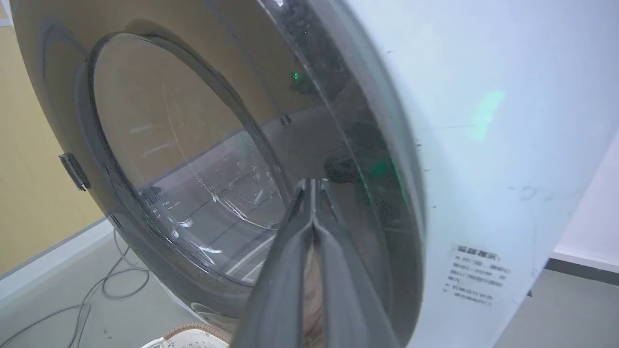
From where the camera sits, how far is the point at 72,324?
592 mm

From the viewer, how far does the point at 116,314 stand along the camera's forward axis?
61.2 cm

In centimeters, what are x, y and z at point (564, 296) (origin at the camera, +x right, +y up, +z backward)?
(64.1, -31.0, -55.2)

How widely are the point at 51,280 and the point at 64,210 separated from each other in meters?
0.232

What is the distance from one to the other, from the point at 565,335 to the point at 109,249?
1.352m

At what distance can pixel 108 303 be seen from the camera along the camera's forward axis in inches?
25.28

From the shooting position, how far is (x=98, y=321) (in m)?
0.598

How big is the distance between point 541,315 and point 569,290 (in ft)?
0.422

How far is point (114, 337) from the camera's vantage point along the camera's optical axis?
0.562 m

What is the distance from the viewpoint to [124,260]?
78.1cm

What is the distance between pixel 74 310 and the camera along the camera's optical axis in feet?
2.057

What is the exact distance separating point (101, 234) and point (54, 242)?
0.483 feet

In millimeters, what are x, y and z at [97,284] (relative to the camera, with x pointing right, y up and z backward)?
(-656, -348, -700)

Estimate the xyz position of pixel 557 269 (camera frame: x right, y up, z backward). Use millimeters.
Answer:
(661, -257, -593)

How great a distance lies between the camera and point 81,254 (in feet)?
2.688

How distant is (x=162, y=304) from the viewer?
633mm
